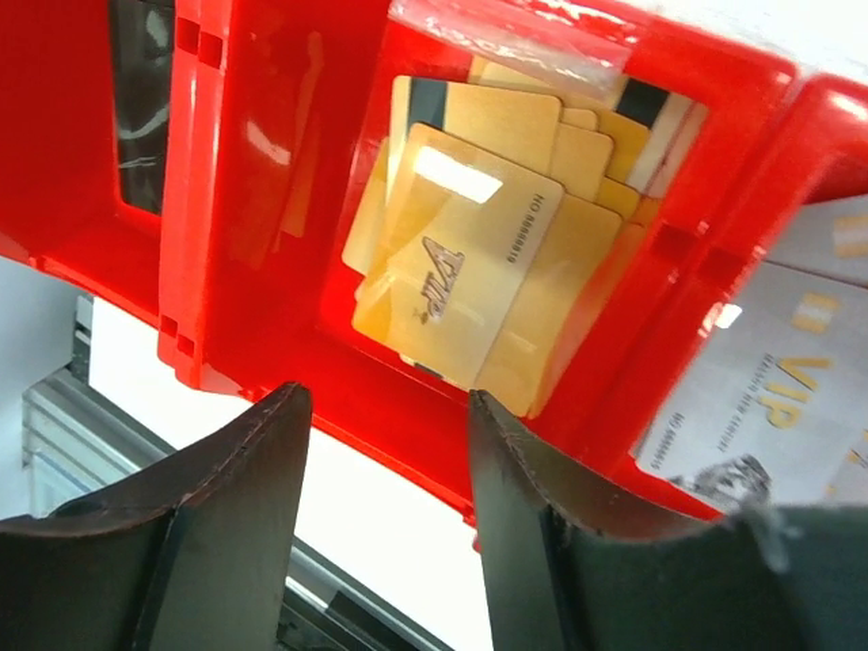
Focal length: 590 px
Prompt: Suppose the picture is spun 180°: on which side of the thin card at 861,236 does the tan credit card at 474,204 land, right or left?
Response: right

Prompt: Which object has less sideways clearance from the picture's left border, the tan credit card at 474,204 or the thin card at 861,236?
Response: the tan credit card

